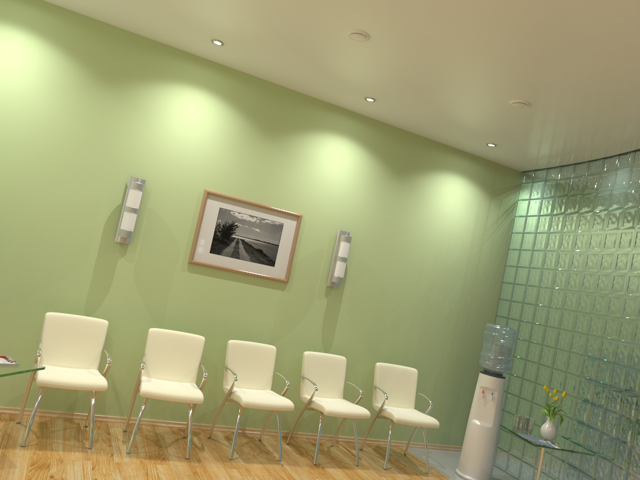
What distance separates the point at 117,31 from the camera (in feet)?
15.7

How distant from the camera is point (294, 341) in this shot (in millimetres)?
5504

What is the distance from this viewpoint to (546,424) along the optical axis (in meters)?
4.94

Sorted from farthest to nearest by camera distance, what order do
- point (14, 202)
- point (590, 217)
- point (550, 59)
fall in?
point (590, 217) > point (14, 202) > point (550, 59)

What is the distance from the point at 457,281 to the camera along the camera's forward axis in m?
6.30

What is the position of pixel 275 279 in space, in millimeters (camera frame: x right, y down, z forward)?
(-434, 380, 5387)

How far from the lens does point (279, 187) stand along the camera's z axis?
17.8ft

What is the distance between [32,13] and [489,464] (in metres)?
5.69

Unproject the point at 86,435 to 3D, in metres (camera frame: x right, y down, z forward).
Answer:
(-1.84, 1.54, 4.37)

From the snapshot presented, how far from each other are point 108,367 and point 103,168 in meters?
1.68

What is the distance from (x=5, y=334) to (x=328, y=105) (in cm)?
356

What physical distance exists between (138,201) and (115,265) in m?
0.60

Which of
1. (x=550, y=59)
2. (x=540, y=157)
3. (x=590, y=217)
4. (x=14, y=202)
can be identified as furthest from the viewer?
(x=540, y=157)

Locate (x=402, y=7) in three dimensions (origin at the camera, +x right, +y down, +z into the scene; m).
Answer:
(0.52, -1.46, 3.48)

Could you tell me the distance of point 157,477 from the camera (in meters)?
3.87

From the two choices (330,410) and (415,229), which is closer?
(330,410)

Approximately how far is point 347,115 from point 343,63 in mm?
1171

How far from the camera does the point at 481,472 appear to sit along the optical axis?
5.29 meters

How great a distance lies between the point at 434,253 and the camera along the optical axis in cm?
617

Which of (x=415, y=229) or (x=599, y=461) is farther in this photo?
(x=415, y=229)

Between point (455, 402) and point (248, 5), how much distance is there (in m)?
4.72

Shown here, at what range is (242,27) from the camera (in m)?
4.26

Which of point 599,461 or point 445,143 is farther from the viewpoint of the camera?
point 445,143
